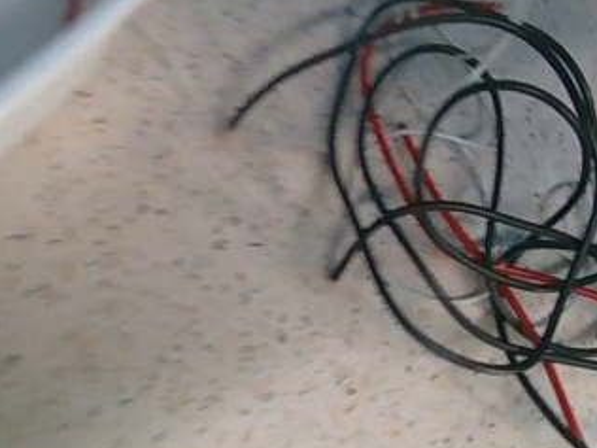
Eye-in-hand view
* **pixel (505, 239) distance from viewpoint:** 27.1 centimetres.
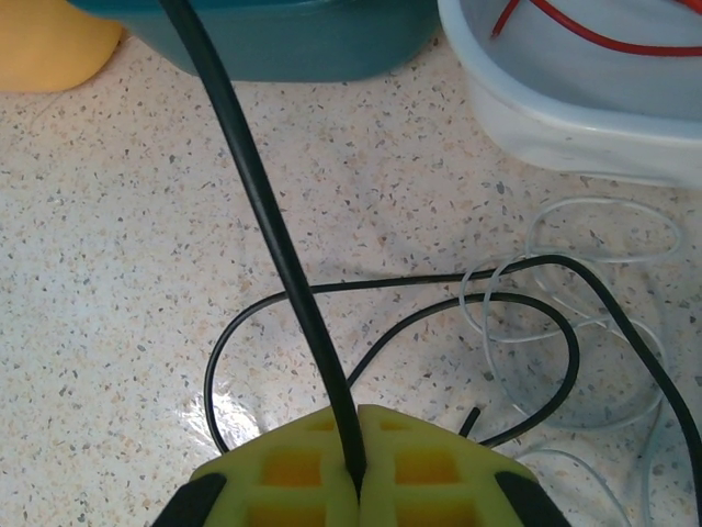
* **pixel (632, 181) distance from viewpoint:** 15.3 centimetres.
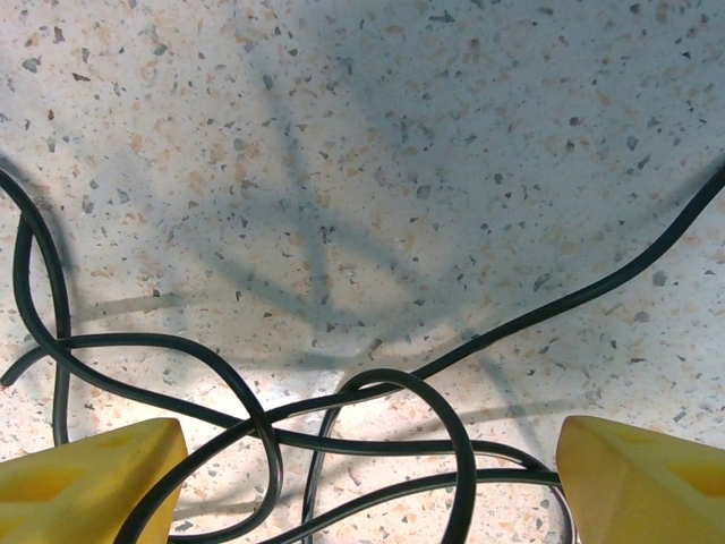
* **pixel (31, 350) distance from viewpoint:** 11.9 centimetres.
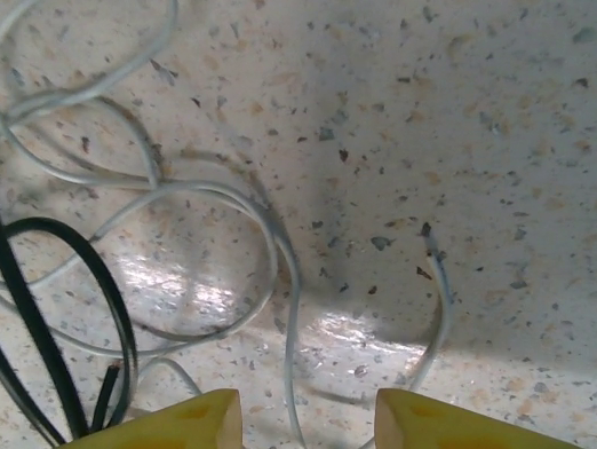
* **pixel (589, 328) distance from viewpoint:** 9.8 centimetres.
